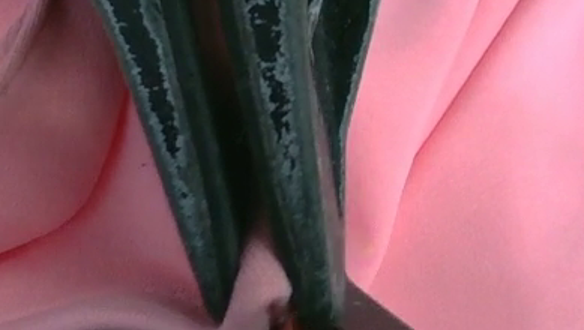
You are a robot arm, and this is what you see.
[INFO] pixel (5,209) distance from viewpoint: 0.122 meters
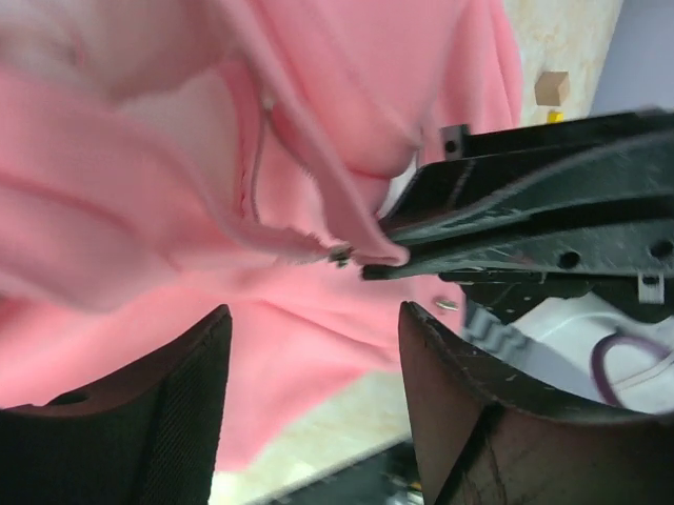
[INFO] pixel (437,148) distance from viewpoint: 0.233 meters
